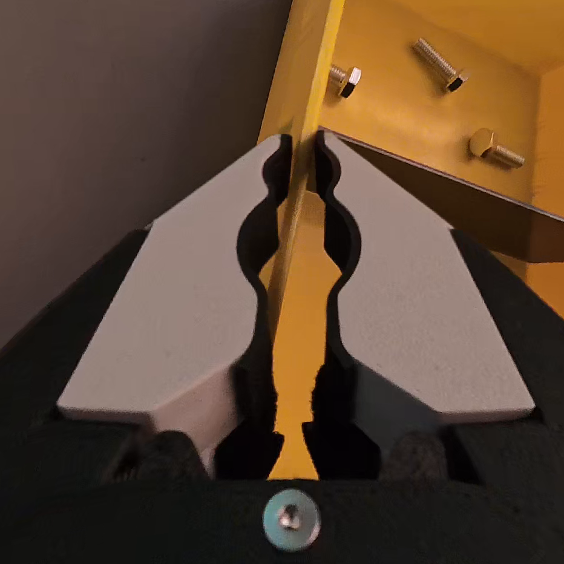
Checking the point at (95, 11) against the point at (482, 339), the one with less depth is the point at (482, 339).
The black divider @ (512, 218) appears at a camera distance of 0.216 metres.
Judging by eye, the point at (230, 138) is 0.233 metres from the camera.
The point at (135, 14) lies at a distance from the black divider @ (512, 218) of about 0.202 metres.
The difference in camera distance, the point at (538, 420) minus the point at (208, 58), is -0.161 metres.
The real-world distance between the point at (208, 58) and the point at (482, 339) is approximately 0.206 metres.
